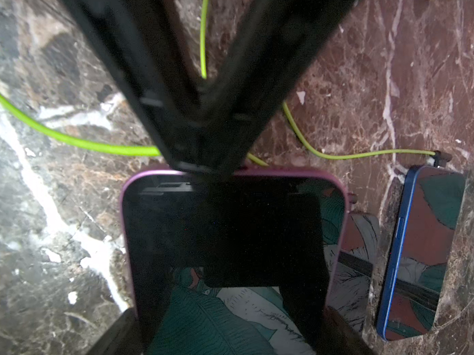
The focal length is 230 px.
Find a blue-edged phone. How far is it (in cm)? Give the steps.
Location: (422, 254)
Edges: (400, 339), (438, 166)
Apparent size = √((438 − 400)² + (339 − 166)²) = 177 px
True size ≈ 15.0 cm
Distance = focal length × true size ÷ apparent size = 230 × 15.0 ÷ 177 = 19.5 cm
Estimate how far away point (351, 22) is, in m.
0.152
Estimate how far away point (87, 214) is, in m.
0.120
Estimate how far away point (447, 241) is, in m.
0.212
